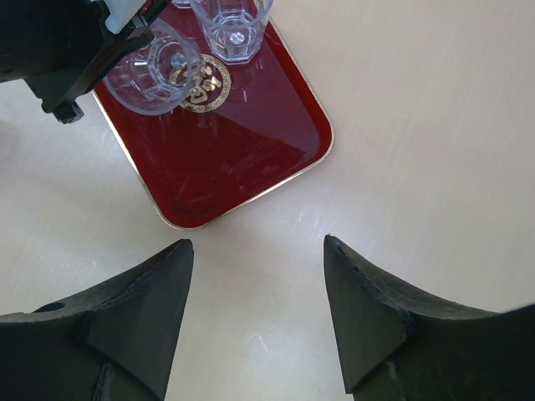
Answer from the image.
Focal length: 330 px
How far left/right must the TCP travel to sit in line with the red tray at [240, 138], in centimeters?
2.0 centimeters left or so.
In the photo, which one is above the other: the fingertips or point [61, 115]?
In the photo, point [61, 115] is above the fingertips.
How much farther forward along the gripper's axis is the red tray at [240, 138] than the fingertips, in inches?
6.1 inches along the approach axis.
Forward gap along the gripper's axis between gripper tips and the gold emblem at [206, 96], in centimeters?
That'd be 18.6 centimeters.
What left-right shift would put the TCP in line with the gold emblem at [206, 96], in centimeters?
About 5.0 centimeters left, I think.
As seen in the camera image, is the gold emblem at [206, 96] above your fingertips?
Yes.
